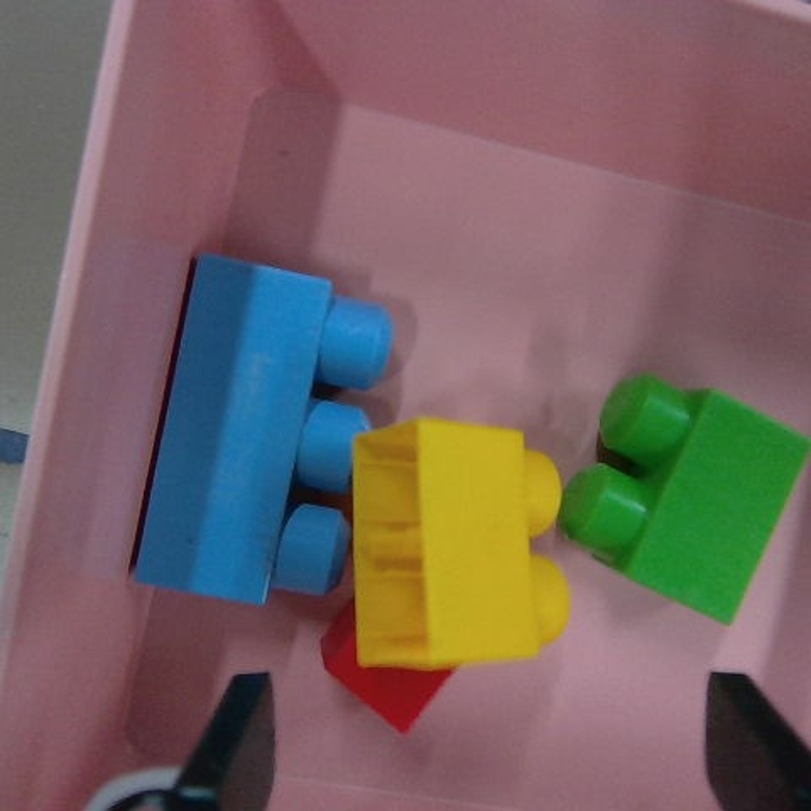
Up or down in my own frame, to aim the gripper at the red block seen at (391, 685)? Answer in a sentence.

In the gripper's frame, pointing straight at the red block seen at (391, 685) requires the gripper to move down.

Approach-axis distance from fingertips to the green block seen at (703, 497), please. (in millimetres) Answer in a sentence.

Only counting the approach direction, the green block seen at (703, 497) is forward of the fingertip plane by 81 mm.

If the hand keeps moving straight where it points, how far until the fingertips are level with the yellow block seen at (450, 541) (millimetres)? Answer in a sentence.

The yellow block seen at (450, 541) lies ahead of the gripper tips, along the gripper axis, by 24 mm.

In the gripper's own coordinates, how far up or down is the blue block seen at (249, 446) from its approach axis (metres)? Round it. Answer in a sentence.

The up/down move of the end effector in its own frame that lines it up with the blue block seen at (249, 446) is 0.04 m up.

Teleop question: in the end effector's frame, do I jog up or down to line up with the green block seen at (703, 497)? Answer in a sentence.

To aim directly at the green block seen at (703, 497), the end effector must shift, in its own frame, up.

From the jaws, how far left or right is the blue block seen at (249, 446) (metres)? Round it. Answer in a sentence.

To be in line with the blue block seen at (249, 446), the fingertips should slide 0.07 m to the left.

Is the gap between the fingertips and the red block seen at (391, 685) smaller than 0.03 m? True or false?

false

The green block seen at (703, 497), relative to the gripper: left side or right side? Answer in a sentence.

Relative to my fingers, the green block seen at (703, 497) is on my right.

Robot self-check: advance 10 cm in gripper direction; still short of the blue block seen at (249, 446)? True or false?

false

